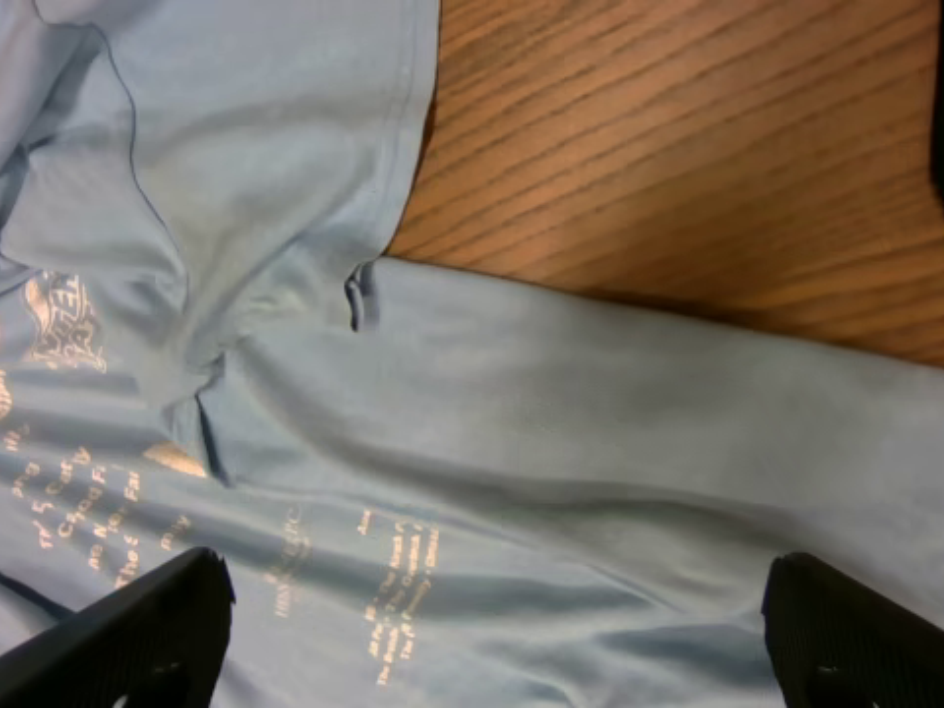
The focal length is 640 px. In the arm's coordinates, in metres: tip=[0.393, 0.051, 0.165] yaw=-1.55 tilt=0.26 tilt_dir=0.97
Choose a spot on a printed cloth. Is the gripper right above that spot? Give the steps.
Printed cloth: at (563, 433)
Spot straight below the gripper: (589, 323)
Gap right in the picture ≈ -0.009 m
Gap up in the picture ≈ -0.049 m
Picture right, in the arm's axes = (cos(yaw), sin(yaw)) = (cos(-1.55), sin(-1.55)) = (0.021, -1.000)
Picture up, in the arm's axes = (-sin(yaw), cos(yaw)) = (1.000, 0.021)
Move = gap right × picture right + gap up × picture up = -0.009 × (0.021, -1.000) + (-0.049) × (1.000, 0.021) = (-0.049, 0.008) m
Goal = tip + move = (0.393, 0.051) + (-0.049, 0.008) = (0.344, 0.059) m
Distance to move = √((-0.049)² + 0.008²) = 0.050 m
Lined up (within 0.02 m)? 0.050 ≥ 0.02, so no
